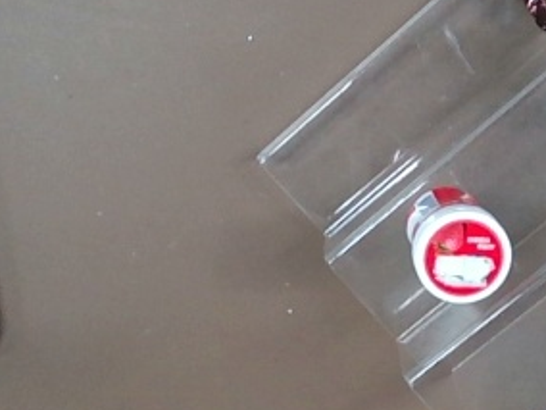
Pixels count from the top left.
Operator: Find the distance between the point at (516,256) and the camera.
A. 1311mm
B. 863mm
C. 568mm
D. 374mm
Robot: C
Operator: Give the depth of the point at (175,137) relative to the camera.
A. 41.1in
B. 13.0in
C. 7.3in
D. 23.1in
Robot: D
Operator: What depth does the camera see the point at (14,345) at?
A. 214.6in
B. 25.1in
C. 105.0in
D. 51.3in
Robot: B
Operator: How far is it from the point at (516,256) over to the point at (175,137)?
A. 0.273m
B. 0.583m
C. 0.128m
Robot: A
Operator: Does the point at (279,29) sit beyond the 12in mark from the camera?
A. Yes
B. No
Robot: A
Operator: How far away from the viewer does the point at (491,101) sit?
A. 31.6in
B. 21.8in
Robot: B
